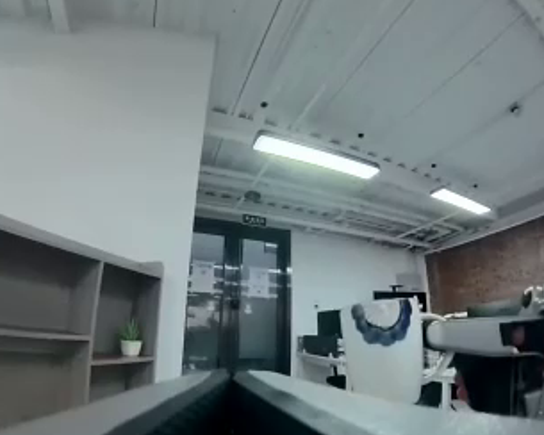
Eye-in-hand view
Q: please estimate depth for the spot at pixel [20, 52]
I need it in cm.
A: 104.2 cm
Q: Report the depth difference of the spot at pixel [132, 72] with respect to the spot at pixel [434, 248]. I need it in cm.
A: -396.9 cm
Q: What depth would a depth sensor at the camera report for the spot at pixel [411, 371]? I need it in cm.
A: 20.8 cm
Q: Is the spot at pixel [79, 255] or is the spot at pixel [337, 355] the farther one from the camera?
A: the spot at pixel [337, 355]
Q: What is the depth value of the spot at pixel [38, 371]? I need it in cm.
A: 46.5 cm
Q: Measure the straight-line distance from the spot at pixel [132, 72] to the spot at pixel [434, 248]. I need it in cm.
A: 590.0 cm
